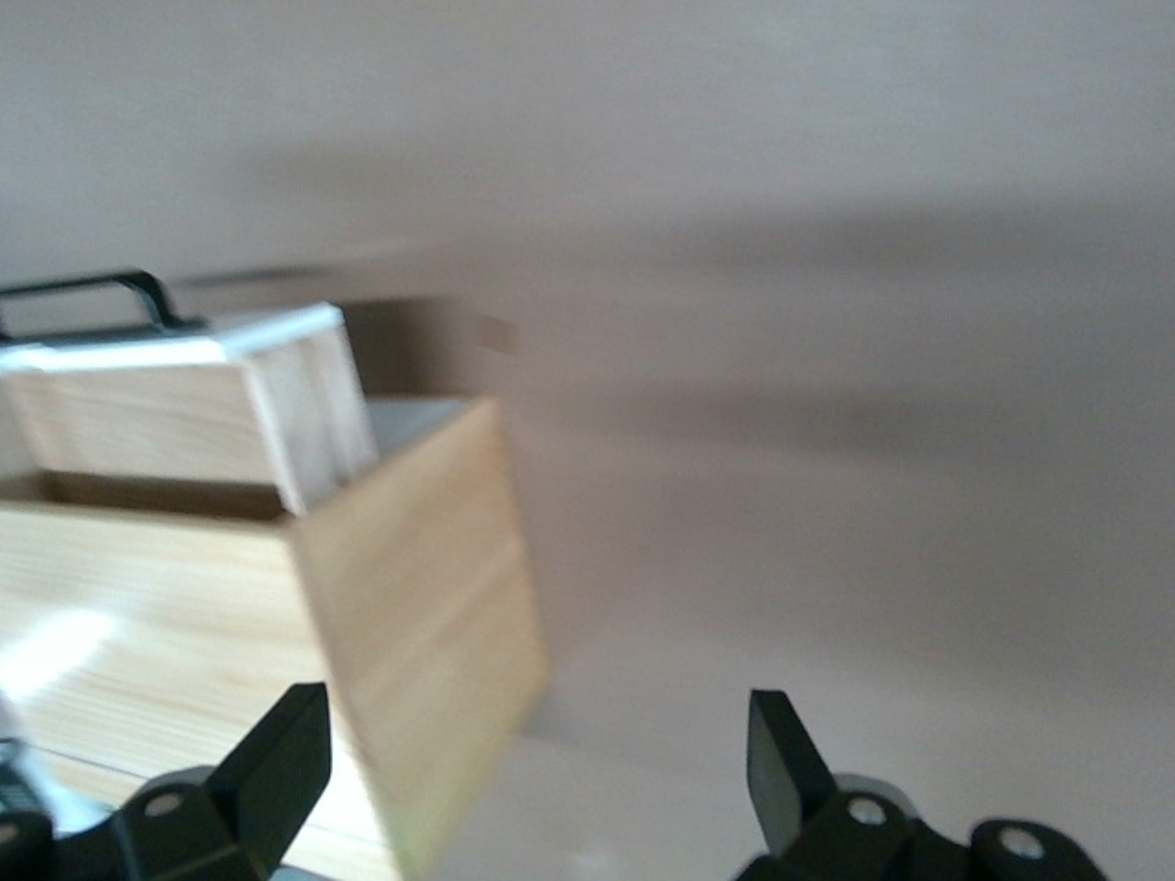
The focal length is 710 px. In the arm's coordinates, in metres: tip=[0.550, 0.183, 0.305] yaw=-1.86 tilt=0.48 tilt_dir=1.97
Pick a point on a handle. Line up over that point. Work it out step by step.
Handle: pixel (160, 316)
Going straight down, the gripper lands at: (755, 352)
Error right in the image ≈ -0.285 m
Error up in the image ≈ 0.036 m
Image right, in the arm's axes = (cos(yaw), sin(yaw)) = (cos(-1.86), sin(-1.86)) = (-0.285, -0.958)
Image up, in the arm's axes = (-sin(yaw), cos(yaw)) = (0.958, -0.285)
Move = error right * image right + error up * image up = -0.285 * (-0.285, -0.958) + 0.036 * (0.958, -0.285) = (0.116, 0.263) m
New position = tip + move = (0.550, 0.183) + (0.116, 0.263) = (0.666, 0.446) m
Distance to move = sqrt(0.116^2 + 0.263^2) = 0.287 m
Lined up to begin with (within 0.02 m)? 0.287 >= 0.02, so no
